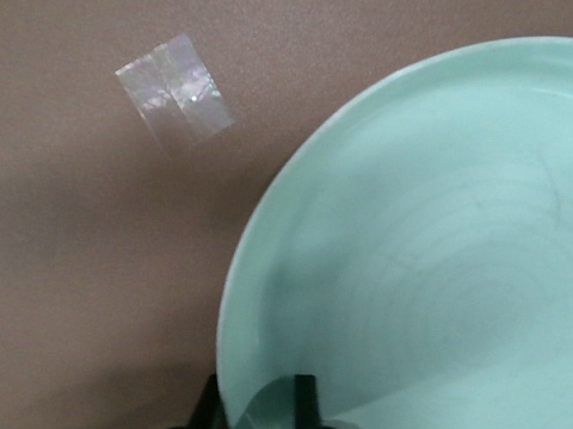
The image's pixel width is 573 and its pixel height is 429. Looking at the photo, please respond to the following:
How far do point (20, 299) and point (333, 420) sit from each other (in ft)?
0.344

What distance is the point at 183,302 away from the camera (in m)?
0.146

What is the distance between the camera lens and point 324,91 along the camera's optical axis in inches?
5.45

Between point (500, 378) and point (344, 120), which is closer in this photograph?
point (344, 120)

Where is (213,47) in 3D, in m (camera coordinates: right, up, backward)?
(-0.021, 0.048, -0.133)

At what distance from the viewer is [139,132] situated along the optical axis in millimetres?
136

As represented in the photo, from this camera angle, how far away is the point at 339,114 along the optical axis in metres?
0.130

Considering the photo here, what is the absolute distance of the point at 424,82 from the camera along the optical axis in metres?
0.126

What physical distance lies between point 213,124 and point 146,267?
0.159 feet

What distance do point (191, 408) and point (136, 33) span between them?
118 millimetres

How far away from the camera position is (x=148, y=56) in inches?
5.21

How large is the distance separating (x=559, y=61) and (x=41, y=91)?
5.68 inches

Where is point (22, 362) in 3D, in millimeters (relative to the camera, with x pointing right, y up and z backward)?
(-84, -47, -144)

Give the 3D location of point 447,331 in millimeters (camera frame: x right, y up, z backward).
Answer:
(52, -38, -147)

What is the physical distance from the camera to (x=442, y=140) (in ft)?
0.434

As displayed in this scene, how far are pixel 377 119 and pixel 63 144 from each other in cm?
9.0

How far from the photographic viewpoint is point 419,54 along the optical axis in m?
0.139

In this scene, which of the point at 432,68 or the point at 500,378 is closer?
the point at 432,68

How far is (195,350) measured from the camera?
150 millimetres

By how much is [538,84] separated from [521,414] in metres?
0.108
